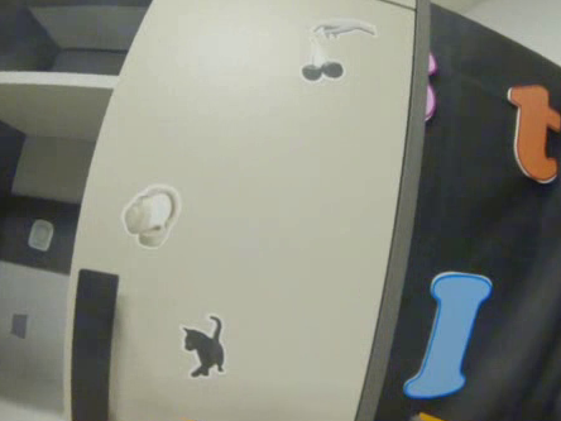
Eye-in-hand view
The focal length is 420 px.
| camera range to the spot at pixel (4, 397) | 16 in |
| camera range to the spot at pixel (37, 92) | 14 in |
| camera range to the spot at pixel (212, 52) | 12 in |
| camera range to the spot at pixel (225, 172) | 12 in |
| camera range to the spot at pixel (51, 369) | 20 in |
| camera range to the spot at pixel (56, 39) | 20 in |
